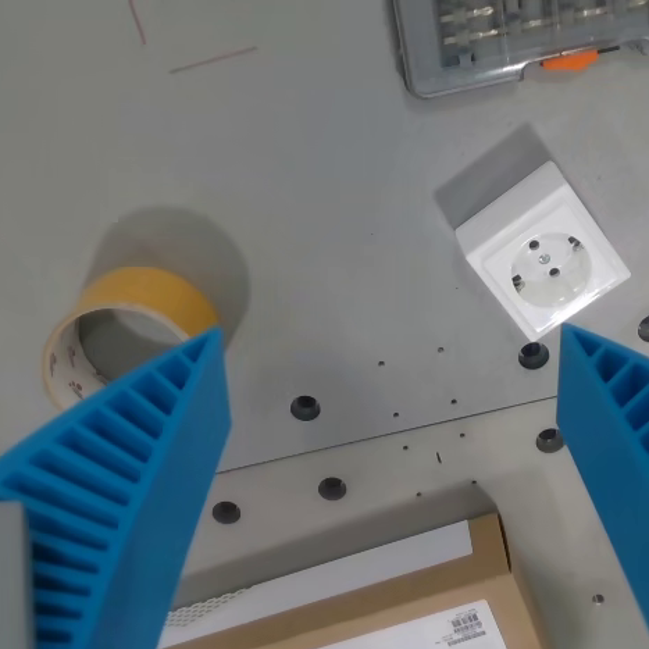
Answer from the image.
Someone sharing the camera's viewpoint is told to glance toward the brown cardboard box seen at column 482, row 576. With 12 o'clock straight ahead, should they glance nearer 9 o'clock or 3 o'clock? 3 o'clock
Which vertical edge of the frame is not the closest one to the white socket seen at column 534, row 246, left or right? left
